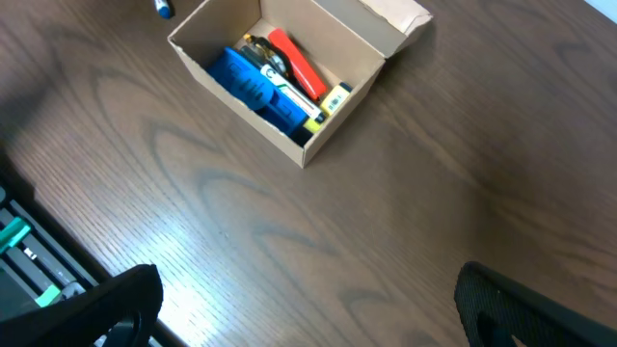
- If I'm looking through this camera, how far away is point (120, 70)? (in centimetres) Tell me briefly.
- Roughly 42.2 cm from the viewpoint.
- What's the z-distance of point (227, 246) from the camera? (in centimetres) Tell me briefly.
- Maybe 38.9 cm.
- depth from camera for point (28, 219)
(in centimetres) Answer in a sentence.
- The depth is 36.7 cm.
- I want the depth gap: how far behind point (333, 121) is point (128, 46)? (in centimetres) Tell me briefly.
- About 8.9 cm.
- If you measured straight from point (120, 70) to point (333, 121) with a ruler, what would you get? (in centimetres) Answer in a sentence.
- My estimate is 30.6 cm.
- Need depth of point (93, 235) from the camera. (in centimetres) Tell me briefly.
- About 38.5 cm from the camera.
